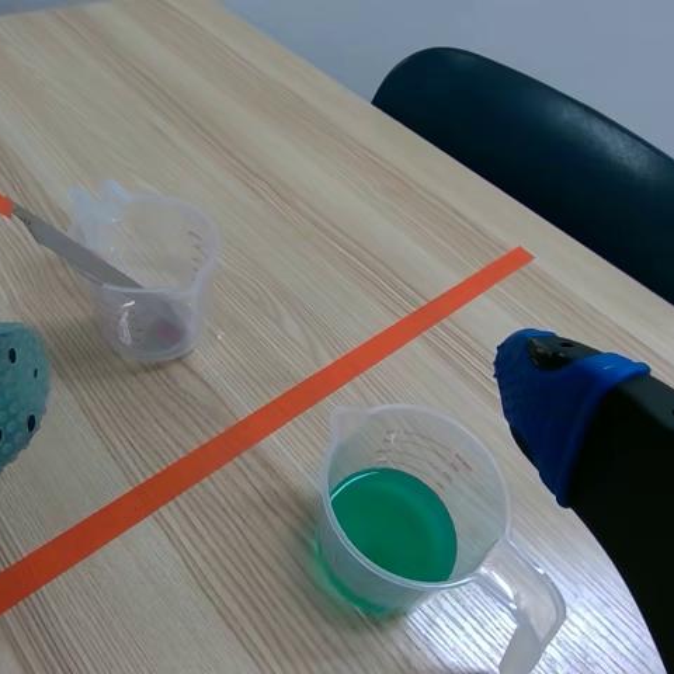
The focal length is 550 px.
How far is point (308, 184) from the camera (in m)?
0.552
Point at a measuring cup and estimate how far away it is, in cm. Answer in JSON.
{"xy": [156, 238], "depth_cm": 38.8}
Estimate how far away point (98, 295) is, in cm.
32.2
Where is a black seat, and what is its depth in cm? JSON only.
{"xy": [569, 162], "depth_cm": 58.8}
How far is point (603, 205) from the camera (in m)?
0.571
